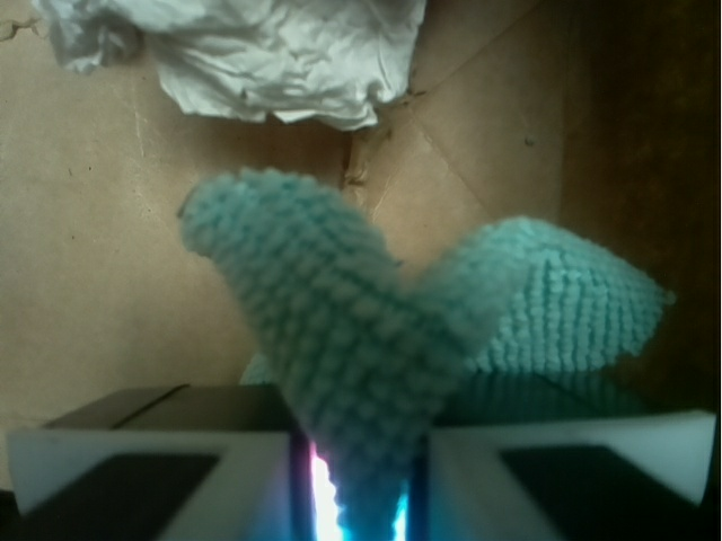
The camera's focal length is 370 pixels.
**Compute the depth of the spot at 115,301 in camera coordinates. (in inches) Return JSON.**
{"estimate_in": 3.1}

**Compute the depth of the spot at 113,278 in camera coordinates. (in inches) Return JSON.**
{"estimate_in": 3.1}

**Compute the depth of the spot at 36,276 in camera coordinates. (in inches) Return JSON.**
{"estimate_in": 3.0}

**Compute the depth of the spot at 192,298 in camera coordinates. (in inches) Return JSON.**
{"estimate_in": 3.2}

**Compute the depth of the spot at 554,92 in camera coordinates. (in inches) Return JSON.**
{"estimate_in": 3.3}

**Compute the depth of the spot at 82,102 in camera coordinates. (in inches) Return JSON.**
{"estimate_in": 3.0}

